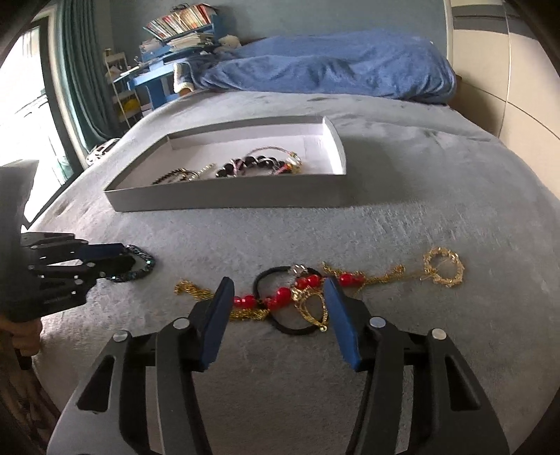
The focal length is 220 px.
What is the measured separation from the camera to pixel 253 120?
0.322 meters

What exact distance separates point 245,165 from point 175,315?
7.64 inches

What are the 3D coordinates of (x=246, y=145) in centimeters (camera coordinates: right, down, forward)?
(-4.9, -13.5, 32.4)

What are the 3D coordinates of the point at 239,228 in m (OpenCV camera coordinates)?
(-0.034, -0.001, 0.191)

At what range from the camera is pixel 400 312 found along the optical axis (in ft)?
0.384

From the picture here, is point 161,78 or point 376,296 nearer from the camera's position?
point 376,296

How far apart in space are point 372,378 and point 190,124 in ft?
2.069

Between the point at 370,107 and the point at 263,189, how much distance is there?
52.6 cm

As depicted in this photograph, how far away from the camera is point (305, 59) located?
754mm

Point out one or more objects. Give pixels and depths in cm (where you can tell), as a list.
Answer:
- blue duvet [333,66]: 73.5 cm
- black hair tie [273,276]
- gold ring brooch [442,267]

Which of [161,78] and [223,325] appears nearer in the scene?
[223,325]

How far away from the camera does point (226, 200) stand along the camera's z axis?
0.206m

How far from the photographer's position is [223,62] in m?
0.853

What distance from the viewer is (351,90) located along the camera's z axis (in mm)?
745

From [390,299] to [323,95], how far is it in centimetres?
74.7

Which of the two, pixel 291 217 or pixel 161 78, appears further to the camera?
pixel 161 78

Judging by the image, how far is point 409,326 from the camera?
0.355 ft

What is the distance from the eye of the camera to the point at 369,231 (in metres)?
0.173
